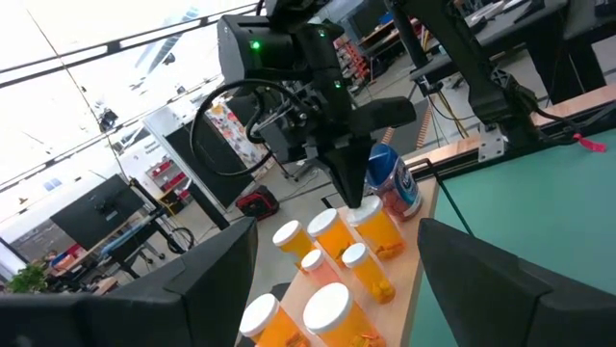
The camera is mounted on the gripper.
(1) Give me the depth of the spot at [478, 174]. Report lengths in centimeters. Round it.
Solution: 64 centimeters
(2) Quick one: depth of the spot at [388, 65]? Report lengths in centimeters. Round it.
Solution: 519 centimeters
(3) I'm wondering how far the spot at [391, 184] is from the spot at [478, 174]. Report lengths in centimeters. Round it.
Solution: 36 centimeters
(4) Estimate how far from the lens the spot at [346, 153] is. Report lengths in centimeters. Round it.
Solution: 34 centimeters
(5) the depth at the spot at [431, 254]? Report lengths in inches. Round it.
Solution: 4 inches
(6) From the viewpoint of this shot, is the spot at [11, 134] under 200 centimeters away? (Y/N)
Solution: N
